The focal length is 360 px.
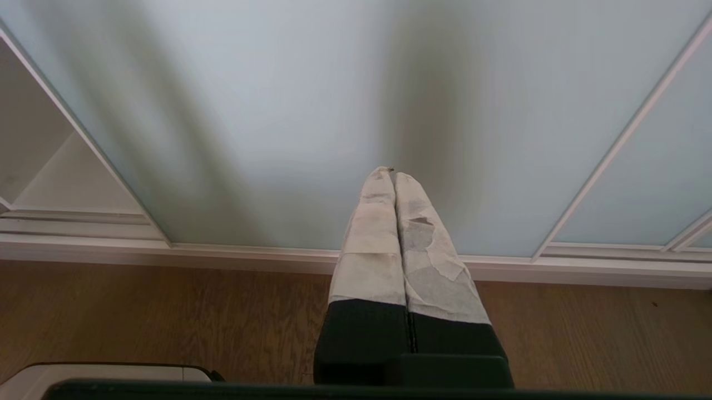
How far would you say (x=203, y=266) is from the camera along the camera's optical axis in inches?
35.13

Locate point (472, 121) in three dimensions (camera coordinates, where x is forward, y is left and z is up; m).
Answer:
(0.515, -0.166, 0.112)

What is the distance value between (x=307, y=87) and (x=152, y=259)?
669 mm

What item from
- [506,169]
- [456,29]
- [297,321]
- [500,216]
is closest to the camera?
[456,29]

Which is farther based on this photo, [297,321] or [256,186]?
[297,321]

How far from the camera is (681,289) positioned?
2.963 feet

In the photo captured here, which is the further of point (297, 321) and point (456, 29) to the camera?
point (297, 321)

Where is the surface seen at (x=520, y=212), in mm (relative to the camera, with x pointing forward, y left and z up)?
(679, -311, -24)

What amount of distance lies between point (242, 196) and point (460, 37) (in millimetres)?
474

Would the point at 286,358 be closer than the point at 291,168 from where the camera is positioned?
No

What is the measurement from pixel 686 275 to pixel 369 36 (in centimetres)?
97.0

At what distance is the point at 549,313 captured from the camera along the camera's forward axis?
2.763ft

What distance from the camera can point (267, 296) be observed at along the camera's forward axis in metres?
0.853

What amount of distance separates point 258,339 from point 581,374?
70.1cm

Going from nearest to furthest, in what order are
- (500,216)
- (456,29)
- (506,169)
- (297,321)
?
(456,29), (506,169), (500,216), (297,321)

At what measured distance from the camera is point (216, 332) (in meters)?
0.797

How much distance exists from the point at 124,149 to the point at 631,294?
1162mm

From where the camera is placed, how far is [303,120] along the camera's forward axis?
20.94 inches

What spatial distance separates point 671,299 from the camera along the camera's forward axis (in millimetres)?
881

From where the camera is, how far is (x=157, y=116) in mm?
538

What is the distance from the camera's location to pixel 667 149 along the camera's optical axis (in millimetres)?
543

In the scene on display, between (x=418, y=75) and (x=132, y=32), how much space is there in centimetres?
35.7

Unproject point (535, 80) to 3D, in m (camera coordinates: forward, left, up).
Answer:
(0.458, -0.229, 0.154)
